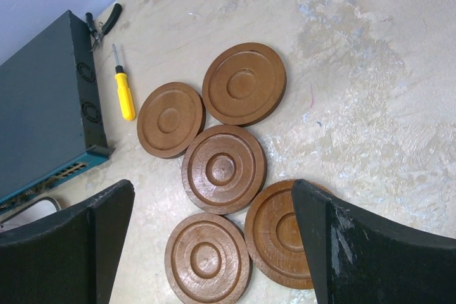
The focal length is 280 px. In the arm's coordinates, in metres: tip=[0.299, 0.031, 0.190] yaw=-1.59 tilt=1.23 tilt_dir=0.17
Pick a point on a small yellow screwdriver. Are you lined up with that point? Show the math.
Small yellow screwdriver: at (123, 90)
Spot straight below the gripper: (289, 209)
Offset right in the picture ≈ -0.233 m
Offset up in the picture ≈ 0.191 m
Picture right, in the arm's axes = (cos(yaw), sin(yaw)) = (cos(-1.59), sin(-1.59)) = (-0.019, -1.000)
Picture up, in the arm's axes = (-sin(yaw), cos(yaw)) = (1.000, -0.019)
Move = offset right * picture right + offset up * picture up = -0.233 * (-0.019, -1.000) + 0.191 * (1.000, -0.019) = (0.195, 0.229) m
New position = tip + move = (0.299, 0.031) + (0.195, 0.229) = (0.494, 0.260) m
Length of the move = sqrt(0.195^2 + 0.229^2) = 0.301 m
Lined up (within 0.02 m)? 0.301 >= 0.02, so no
